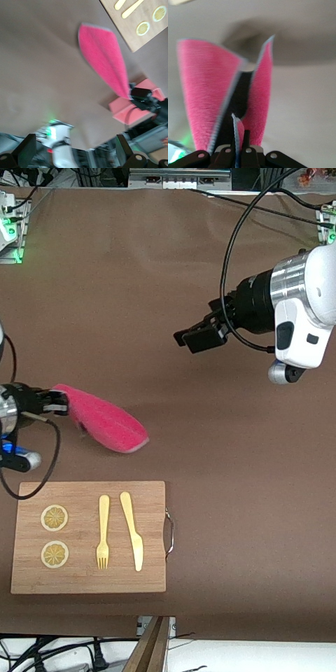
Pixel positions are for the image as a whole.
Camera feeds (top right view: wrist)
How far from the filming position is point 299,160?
626 millimetres

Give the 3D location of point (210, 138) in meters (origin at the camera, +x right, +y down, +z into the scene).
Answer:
(-0.041, 0.055, 0.154)

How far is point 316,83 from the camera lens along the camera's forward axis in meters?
0.368

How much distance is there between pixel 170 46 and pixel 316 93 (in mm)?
400

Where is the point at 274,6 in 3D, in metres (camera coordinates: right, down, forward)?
(0.042, -0.144, 0.283)

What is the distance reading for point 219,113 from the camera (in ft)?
0.562

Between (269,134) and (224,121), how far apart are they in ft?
1.404

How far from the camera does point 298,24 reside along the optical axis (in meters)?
0.293

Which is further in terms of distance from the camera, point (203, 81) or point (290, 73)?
point (290, 73)

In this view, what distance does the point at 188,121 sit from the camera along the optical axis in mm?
641

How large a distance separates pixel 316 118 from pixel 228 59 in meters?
0.337

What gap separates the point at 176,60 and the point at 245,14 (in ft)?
0.811

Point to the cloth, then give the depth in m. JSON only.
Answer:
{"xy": [207, 88], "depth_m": 0.196}

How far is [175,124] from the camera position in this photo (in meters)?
0.684

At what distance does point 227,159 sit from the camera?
0.105 m

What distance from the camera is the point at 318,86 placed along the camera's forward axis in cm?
37.3

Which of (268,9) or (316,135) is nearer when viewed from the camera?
(268,9)

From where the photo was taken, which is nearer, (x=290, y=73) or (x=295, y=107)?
(x=290, y=73)
